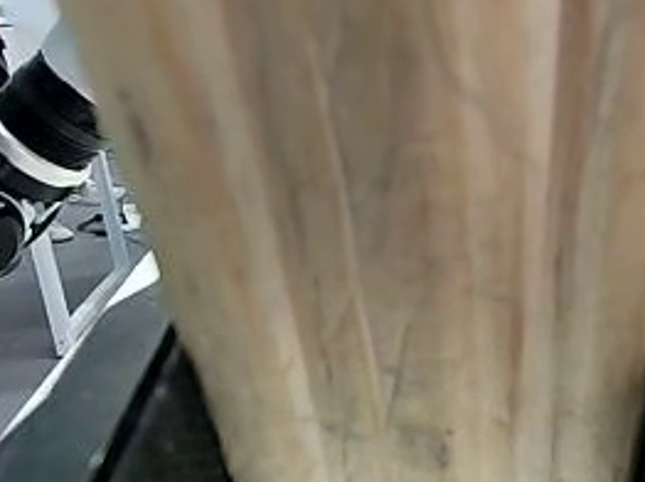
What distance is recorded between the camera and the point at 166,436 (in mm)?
68

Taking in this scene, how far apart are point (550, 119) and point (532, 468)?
3.6 centimetres

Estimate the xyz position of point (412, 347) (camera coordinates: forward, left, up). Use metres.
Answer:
(0.062, -0.008, -0.009)

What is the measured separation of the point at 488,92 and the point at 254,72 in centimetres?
1.7

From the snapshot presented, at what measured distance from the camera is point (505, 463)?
7.0 cm

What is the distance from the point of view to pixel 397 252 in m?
0.058

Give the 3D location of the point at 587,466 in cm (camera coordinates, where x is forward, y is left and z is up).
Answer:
(7.1, -2.6, -2.2)

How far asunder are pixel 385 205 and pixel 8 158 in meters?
0.394

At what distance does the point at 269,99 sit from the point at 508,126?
0.017 m

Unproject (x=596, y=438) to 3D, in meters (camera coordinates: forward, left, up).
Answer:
(0.069, -0.026, -0.019)

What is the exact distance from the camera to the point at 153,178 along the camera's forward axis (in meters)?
0.059

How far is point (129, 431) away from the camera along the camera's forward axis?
6.4cm

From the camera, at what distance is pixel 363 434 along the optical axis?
69 millimetres

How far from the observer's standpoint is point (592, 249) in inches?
2.27

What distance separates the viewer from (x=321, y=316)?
0.203 ft

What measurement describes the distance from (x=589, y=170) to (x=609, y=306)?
1.3cm

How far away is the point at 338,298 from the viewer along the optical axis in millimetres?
61
